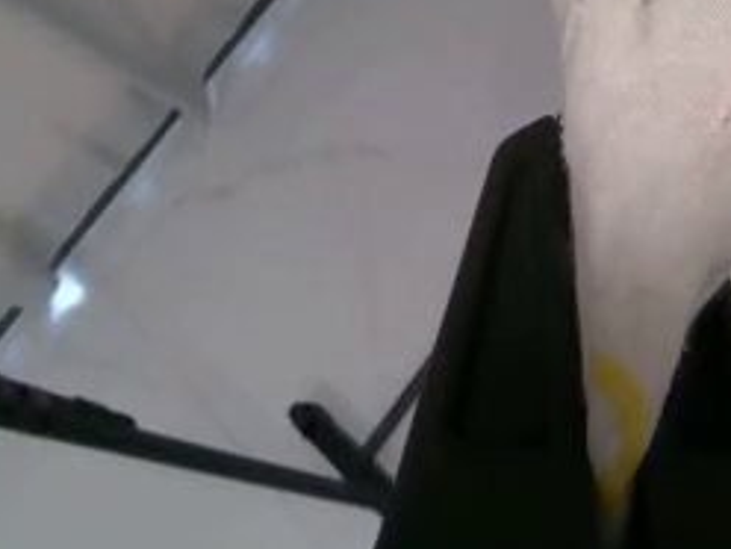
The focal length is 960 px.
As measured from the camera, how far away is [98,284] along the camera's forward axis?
1.64 m

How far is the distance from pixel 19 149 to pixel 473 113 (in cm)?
72.0

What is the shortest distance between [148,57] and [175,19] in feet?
0.29

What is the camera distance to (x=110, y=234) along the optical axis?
166.8cm

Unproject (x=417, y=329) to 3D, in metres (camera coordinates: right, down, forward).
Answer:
(0.074, 0.071, 1.286)

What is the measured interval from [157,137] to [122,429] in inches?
35.62

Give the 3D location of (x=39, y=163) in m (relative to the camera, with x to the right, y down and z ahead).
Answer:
(-0.512, -0.181, 1.594)

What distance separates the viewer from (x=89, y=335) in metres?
1.61

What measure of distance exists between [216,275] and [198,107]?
0.30 meters

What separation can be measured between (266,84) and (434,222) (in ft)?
1.47

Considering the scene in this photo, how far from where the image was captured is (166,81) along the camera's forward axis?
1565mm

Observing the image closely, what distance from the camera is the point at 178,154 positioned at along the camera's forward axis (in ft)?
5.41

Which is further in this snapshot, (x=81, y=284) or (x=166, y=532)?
(x=81, y=284)

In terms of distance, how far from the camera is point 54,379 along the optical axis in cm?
161.4

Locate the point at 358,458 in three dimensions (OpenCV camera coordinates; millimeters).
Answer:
(-3, 229, 1240)

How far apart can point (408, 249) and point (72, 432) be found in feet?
2.07

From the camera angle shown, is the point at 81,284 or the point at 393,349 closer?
the point at 393,349

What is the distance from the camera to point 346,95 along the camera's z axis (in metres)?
1.50

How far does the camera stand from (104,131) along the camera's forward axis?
5.316 ft

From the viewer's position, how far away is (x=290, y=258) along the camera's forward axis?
1.44 metres
